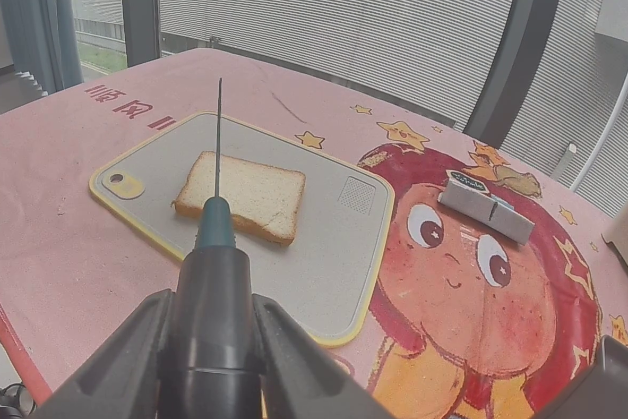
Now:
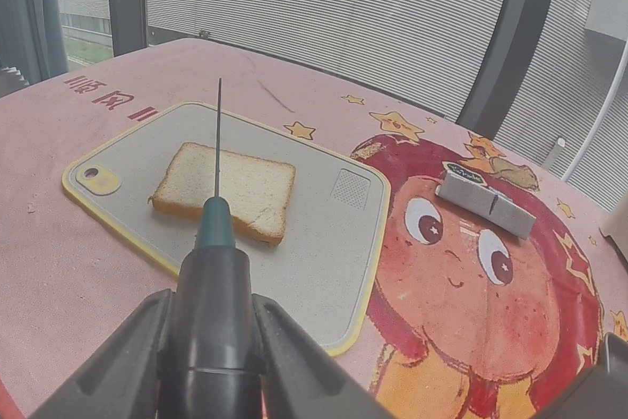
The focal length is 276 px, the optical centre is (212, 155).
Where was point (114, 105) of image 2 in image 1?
[134, 114]
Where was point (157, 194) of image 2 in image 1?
[179, 198]
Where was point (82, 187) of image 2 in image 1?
[108, 191]
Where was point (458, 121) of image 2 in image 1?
[466, 128]
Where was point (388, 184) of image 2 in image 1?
[392, 190]
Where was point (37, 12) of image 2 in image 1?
[51, 19]
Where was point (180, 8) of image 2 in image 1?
[191, 14]
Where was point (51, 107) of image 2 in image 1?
[74, 115]
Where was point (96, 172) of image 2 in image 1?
[121, 177]
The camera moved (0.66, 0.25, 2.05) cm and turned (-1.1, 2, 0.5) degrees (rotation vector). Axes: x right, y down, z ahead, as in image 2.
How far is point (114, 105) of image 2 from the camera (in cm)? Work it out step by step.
Same point in image 1: (134, 114)
Lens distortion: small
Without the rotation = (134, 114) rotated by (1.1, -2, -0.5) degrees = (123, 109)
Disparity in x = 123 - 114 = 9 px, too small to triangulate
Depth ≈ 34.5 cm
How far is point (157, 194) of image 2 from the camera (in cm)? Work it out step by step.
Same point in image 1: (179, 198)
Lens distortion: small
Without the rotation = (179, 198) rotated by (1.1, -2, -0.5) degrees = (170, 193)
Disparity in x = 170 - 157 = 13 px
Pixels from centre = 170 - 212 = -42 px
Depth = (focal length · move right - pixels from centre · move ahead) / disparity = (276 · 0.66 - (-42) · 2.05) / 13 = (182.16 - (-86.1)) / 13 = 268.26 / 13 = 20.6 cm
